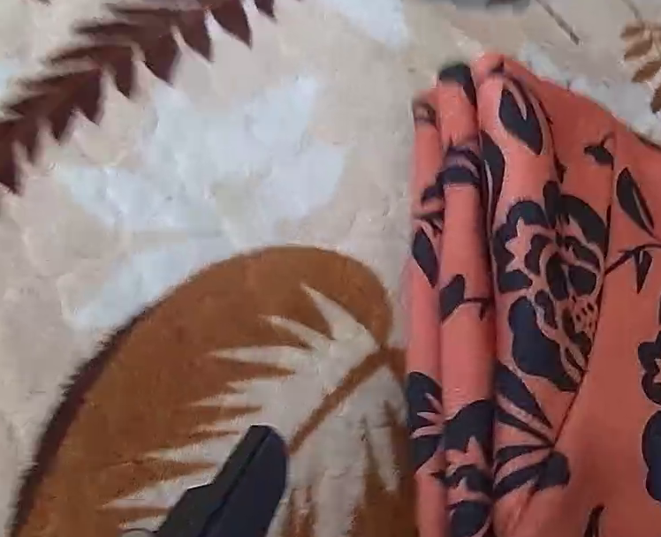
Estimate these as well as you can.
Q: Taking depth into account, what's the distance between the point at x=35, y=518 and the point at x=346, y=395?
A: ~3.9 inches
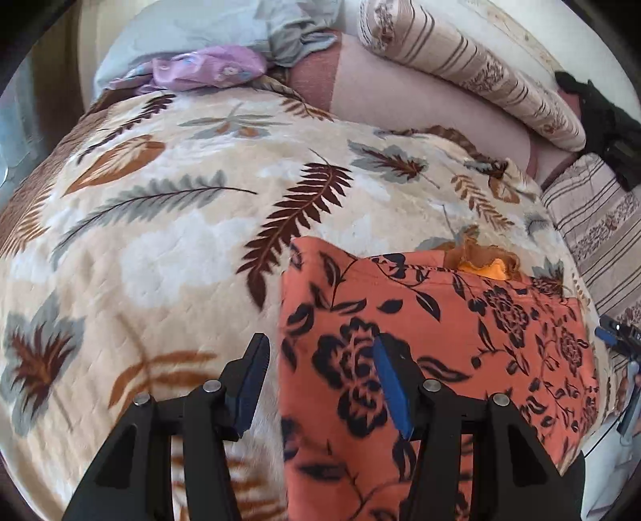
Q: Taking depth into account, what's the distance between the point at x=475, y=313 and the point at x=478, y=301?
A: ~0.7 inches
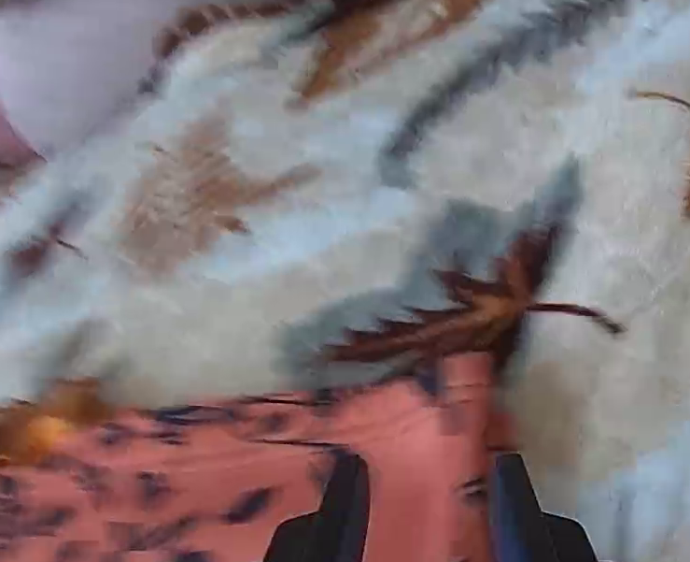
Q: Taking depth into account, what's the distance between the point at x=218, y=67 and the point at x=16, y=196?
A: ~10.8 inches
